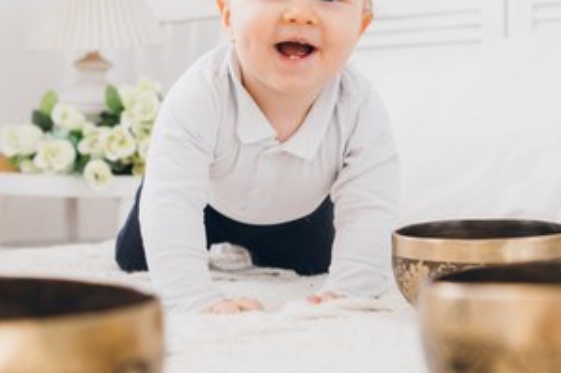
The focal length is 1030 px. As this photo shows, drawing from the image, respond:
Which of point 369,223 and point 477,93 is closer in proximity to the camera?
point 369,223

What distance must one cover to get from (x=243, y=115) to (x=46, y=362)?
1175 millimetres

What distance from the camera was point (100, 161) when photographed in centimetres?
276

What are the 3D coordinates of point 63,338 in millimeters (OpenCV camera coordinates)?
(-86, 60, 415)

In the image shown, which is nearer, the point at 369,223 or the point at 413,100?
the point at 369,223

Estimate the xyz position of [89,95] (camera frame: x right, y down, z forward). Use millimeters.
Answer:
(-566, -271, 3053)

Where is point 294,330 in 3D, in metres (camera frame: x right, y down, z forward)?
(0.01, 0.13, 0.95)

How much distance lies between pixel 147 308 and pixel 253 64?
3.57ft

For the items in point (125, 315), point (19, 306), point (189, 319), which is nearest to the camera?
point (125, 315)

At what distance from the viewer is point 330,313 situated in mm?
1017

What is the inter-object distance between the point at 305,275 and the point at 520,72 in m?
0.70

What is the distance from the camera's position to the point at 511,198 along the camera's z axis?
192 centimetres

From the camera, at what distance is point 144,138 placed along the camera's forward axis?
282cm

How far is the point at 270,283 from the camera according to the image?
1.51 meters

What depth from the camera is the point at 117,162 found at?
2843 millimetres

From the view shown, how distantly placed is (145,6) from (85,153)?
61cm

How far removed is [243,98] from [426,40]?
1.36 meters

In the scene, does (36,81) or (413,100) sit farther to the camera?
(36,81)

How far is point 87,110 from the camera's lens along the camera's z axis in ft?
9.97

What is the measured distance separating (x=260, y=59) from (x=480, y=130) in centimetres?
67

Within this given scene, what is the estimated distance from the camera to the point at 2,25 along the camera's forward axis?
138 inches

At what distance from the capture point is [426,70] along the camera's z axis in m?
2.21

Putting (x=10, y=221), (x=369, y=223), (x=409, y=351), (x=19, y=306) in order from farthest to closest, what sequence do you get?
(x=10, y=221)
(x=369, y=223)
(x=409, y=351)
(x=19, y=306)
